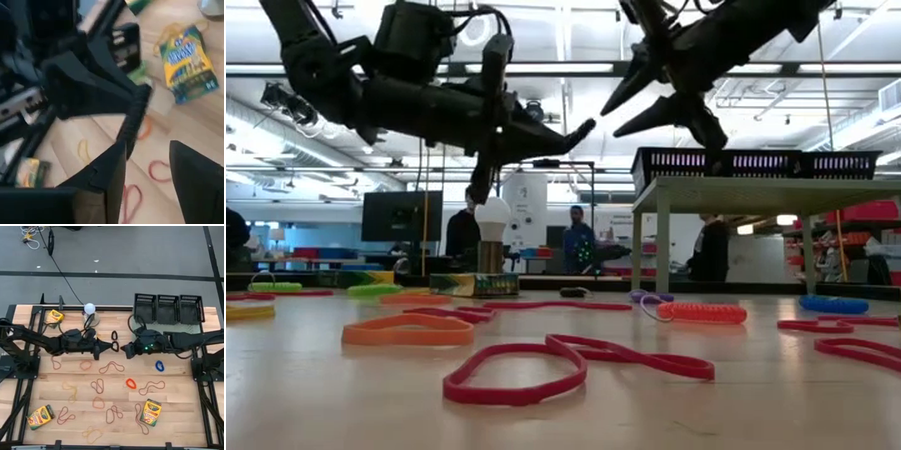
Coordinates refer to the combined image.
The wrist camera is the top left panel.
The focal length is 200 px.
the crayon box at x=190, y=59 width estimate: 7.2 cm.
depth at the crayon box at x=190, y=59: 31.9 cm.
